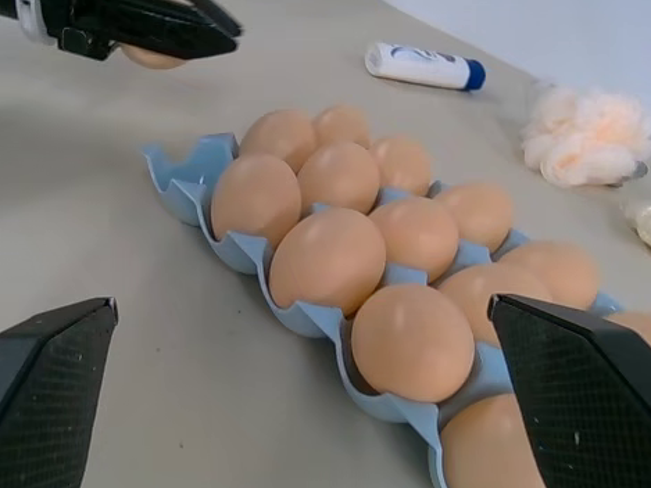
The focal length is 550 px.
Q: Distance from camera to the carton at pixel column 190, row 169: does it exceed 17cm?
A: Yes
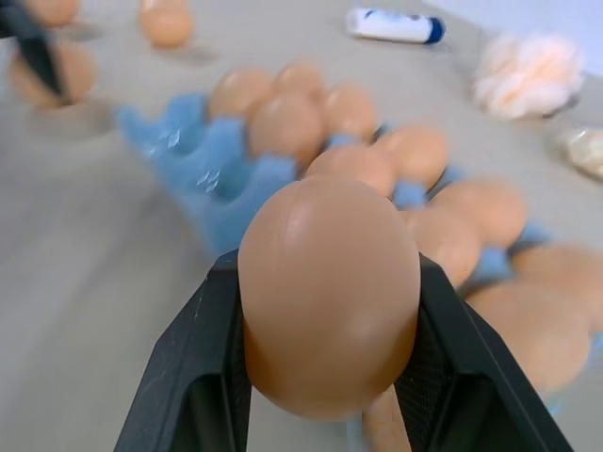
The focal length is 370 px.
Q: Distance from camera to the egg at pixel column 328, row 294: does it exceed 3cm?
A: Yes
